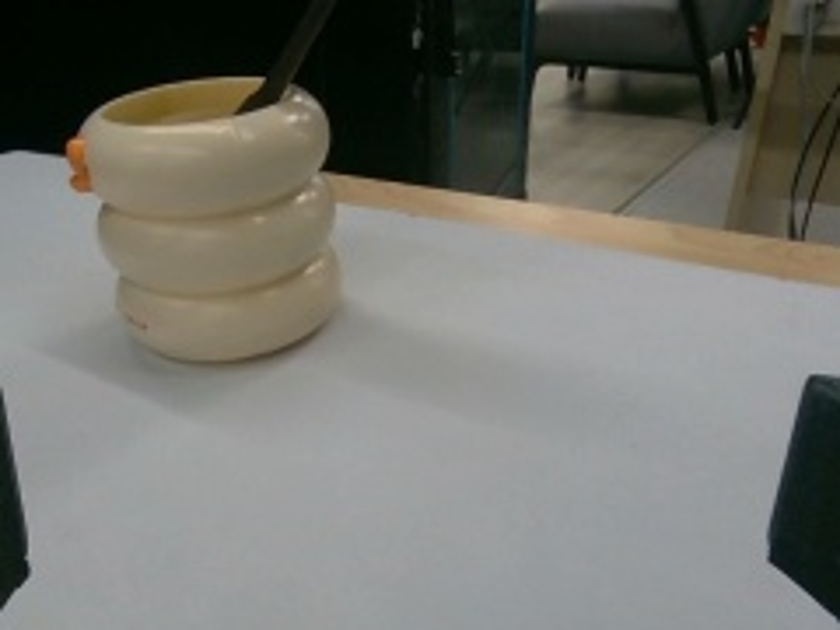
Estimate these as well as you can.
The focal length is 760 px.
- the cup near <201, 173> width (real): 9.6 centimeters
